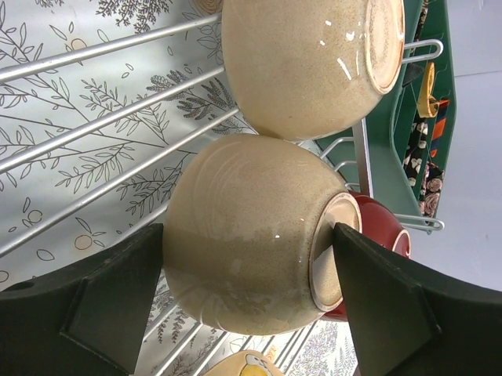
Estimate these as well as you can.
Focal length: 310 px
<question>Quick check: width of the tan bowl at (256,205)?</question>
<answer>0.079 metres</answer>
<question>Compute the depth of the tan bowl at (256,205) in camera coordinates.</question>
<answer>0.126 metres</answer>
<question>how far is it the red bowl at (382,227) to the tan bowl at (256,205)</question>
<answer>0.131 metres</answer>
